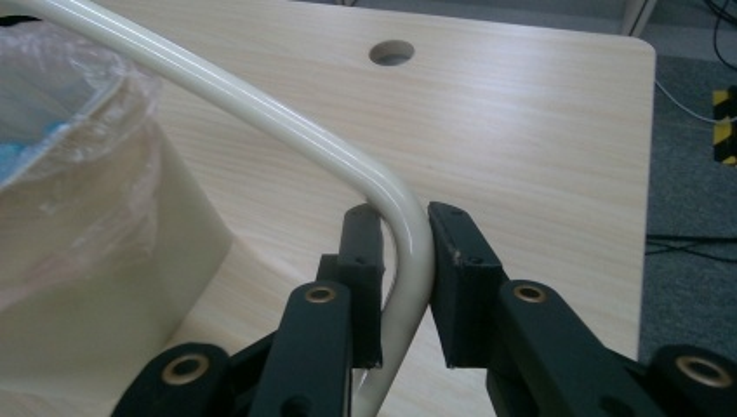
Input: Depth of pixel (139,136) from the viewer?
Output: 18.4 cm
Input: Answer this for the image: pixel (569,112) closer to the camera than pixel (673,223)? Yes or no?
Output: yes
Input: So which is further, pixel (499,374) or pixel (706,28)?
Output: pixel (706,28)
Input: I'd like to know the distance between pixel (706,28) and pixel (423,181).
Output: 179.2 cm
Input: What's the distance to pixel (305,141) from the camera position?
Output: 8.9 cm
Input: Compute the depth of pixel (423,181) in camera coordinates.
Output: 30.2 cm
Input: Between pixel (499,374) and pixel (673,223), how far is it?
Output: 120.3 cm
